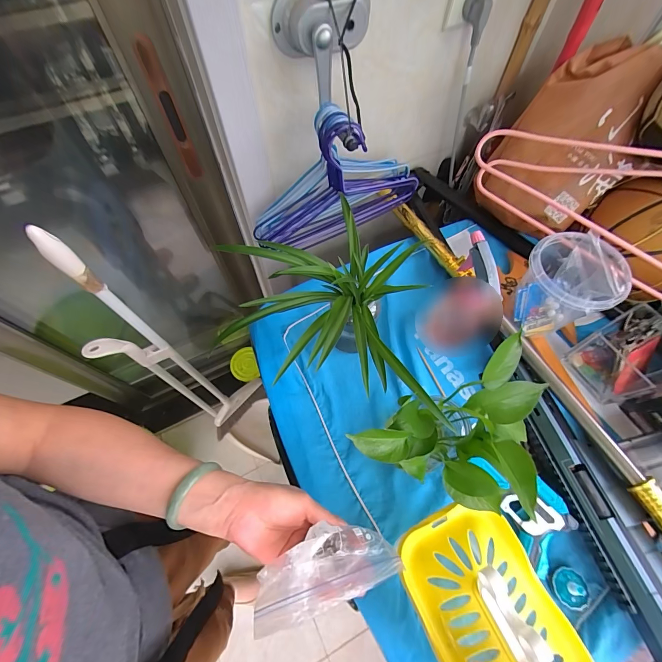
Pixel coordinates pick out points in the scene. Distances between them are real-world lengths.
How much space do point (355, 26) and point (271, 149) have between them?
0.733 feet

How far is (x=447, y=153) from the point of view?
730 millimetres

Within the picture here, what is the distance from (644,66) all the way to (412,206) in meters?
0.374

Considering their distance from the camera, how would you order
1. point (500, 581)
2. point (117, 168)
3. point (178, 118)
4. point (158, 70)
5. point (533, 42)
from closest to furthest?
1. point (500, 581)
2. point (158, 70)
3. point (178, 118)
4. point (533, 42)
5. point (117, 168)

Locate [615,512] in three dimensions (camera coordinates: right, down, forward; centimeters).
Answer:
(34.4, 21.9, 38.9)

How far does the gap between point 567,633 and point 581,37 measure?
76.9 centimetres

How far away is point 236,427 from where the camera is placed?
1.230 metres

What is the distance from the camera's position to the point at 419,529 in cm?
32.8

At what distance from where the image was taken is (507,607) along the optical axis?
262 millimetres

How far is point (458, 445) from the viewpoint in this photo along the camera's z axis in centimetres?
33.2

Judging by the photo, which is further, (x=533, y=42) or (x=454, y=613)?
(x=533, y=42)

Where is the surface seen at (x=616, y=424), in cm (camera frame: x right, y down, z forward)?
(43.4, 14.2, 49.0)

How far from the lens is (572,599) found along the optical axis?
1.264ft

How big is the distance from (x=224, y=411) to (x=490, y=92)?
1.085 meters

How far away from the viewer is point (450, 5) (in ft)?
1.626

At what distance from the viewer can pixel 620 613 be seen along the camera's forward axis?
372mm

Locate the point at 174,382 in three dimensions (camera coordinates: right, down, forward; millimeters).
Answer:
(-382, 125, 785)

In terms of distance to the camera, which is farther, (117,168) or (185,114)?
(117,168)

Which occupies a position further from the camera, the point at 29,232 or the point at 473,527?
the point at 29,232

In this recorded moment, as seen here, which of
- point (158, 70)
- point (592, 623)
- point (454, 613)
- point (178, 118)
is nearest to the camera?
point (454, 613)

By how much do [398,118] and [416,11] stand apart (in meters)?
0.161

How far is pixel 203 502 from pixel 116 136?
2.092 metres

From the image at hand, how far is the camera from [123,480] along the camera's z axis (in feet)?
1.022
